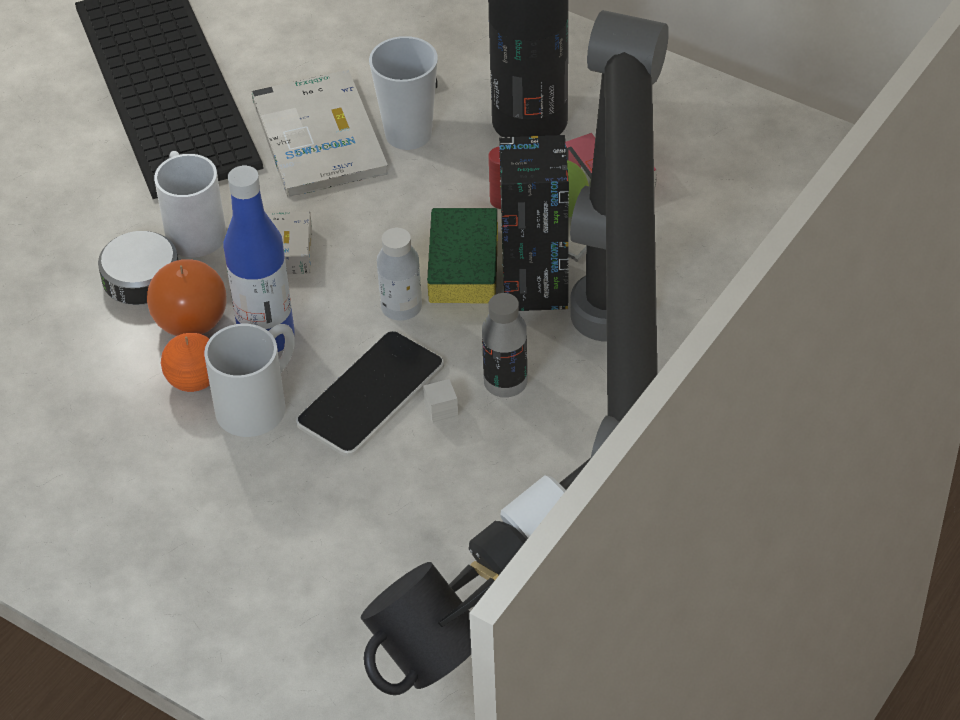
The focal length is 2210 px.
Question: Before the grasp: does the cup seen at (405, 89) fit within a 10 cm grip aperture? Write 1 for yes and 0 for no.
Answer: 1

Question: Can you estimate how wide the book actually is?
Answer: About 12 cm.

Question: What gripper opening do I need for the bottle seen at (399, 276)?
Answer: The bottle seen at (399, 276): about 4 cm.

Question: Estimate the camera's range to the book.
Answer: About 252 cm.

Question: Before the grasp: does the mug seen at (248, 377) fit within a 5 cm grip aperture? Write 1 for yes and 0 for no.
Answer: 0

